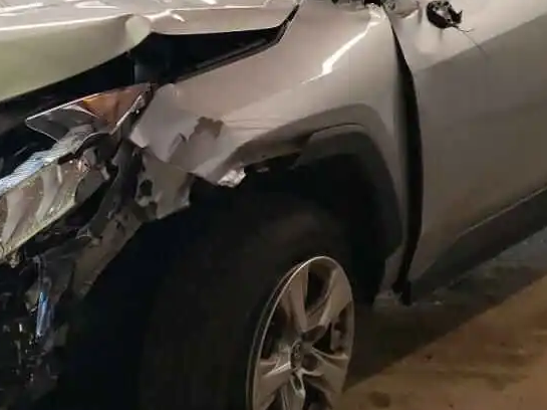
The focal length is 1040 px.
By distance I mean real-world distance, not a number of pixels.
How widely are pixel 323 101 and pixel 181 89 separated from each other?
0.39 meters

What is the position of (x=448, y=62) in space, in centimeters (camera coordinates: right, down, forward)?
(48, -39, 289)

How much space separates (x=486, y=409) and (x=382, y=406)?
31 cm

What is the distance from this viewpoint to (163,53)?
243cm

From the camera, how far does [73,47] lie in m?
2.24

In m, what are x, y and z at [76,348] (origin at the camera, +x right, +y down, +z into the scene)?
(-0.45, 0.32, 2.37)

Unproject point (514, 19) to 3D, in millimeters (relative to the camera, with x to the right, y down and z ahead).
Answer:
(719, -555, 3116)

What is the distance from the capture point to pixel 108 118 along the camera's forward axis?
220 cm

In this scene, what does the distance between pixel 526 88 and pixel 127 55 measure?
4.46 ft

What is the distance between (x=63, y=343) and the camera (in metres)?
2.22

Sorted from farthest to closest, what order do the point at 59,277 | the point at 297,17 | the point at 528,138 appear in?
the point at 528,138 > the point at 297,17 > the point at 59,277

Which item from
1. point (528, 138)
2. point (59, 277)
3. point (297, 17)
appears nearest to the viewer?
point (59, 277)

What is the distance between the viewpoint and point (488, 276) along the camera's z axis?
4.16 meters

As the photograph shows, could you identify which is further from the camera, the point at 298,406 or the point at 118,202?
the point at 298,406

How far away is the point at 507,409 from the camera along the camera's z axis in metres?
3.19

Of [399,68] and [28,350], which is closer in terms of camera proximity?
[28,350]

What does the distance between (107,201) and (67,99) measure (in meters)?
0.26

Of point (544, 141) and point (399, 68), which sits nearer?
point (399, 68)

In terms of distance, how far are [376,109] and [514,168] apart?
757 millimetres

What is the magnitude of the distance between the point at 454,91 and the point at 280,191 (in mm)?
613

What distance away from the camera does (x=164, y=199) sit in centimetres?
228

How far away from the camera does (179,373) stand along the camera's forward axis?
2.42m

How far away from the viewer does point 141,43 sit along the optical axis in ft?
7.80
